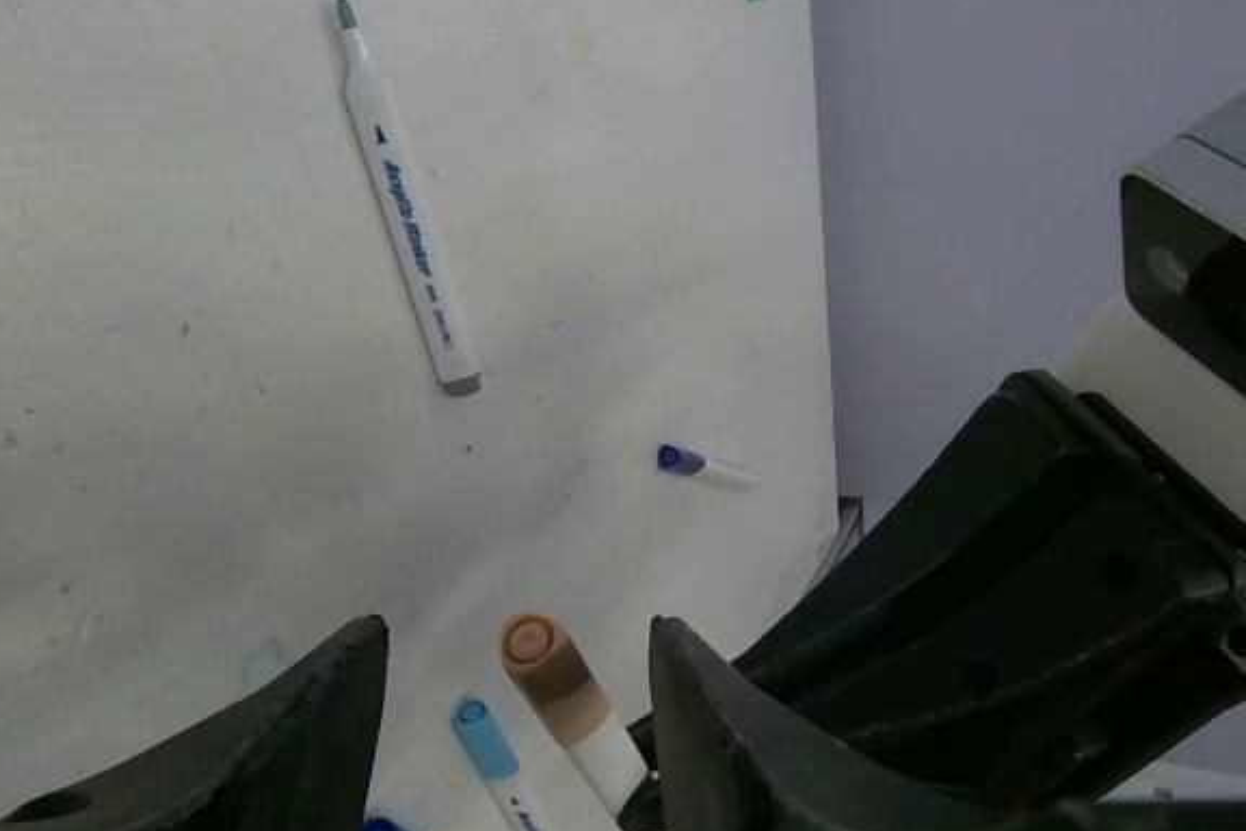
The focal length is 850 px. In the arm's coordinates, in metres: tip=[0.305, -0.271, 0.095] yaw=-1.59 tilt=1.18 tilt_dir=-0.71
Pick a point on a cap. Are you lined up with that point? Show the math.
Cap: pixel (474, 723)
Going straight down, the gripper lands at: (521, 622)
Gap right in the picture ~ 0.096 m, ignoring height (the point only appears left of the landing spot because of the viewpoint)
Gap up in the picture ~ -0.060 m
Picture right, in the arm's axes = (cos(yaw), sin(yaw)) = (cos(-1.59), sin(-1.59)) = (-0.019, -1.000)
Picture up, in the arm's axes = (-sin(yaw), cos(yaw)) = (1.000, -0.019)
Move = gap right * picture right + gap up * picture up = 0.096 * (-0.019, -1.000) + (-0.060) * (1.000, -0.019) = (-0.062, -0.095) m
Goal = tip + move = (0.305, -0.271) + (-0.062, -0.095) = (0.243, -0.366) m
Distance to move = sqrt((-0.062)**2 + (-0.095)**2) = 0.113 m
Lined up (within 0.02 m)? 0.113 >= 0.02, so no
